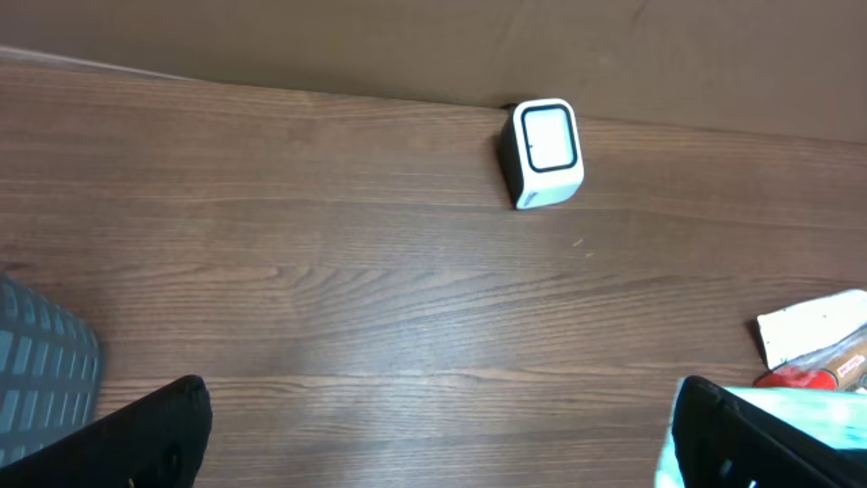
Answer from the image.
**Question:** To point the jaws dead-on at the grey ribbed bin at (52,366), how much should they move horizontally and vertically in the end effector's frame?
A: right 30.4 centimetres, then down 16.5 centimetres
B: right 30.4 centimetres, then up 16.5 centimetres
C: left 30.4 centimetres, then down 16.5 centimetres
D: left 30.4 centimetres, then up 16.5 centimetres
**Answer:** C

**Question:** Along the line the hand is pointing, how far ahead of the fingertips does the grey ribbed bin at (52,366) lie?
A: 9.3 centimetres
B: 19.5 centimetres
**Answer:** B

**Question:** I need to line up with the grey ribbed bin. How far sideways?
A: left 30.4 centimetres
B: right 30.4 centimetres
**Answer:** A

